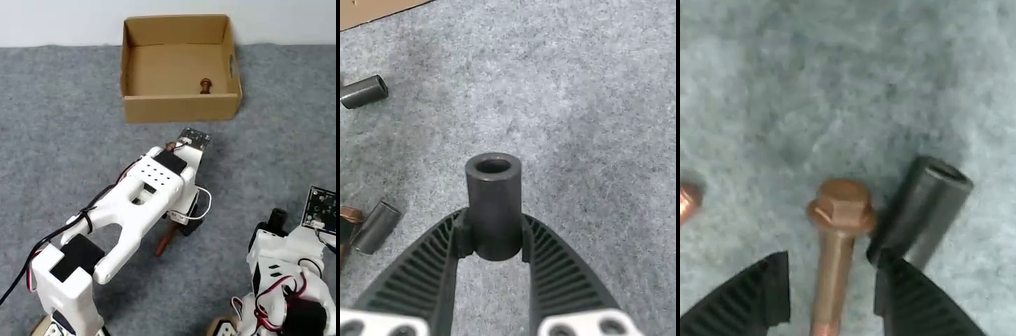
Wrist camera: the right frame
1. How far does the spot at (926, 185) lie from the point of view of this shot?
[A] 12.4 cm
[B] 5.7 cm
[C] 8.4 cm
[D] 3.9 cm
A
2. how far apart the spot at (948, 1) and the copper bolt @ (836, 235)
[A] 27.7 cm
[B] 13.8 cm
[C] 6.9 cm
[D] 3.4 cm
C
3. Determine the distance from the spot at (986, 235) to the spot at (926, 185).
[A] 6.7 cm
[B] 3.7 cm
B
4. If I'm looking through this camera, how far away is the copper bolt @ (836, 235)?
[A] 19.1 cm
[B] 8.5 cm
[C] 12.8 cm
C
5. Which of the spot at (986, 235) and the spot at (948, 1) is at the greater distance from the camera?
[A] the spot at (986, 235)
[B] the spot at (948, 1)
A
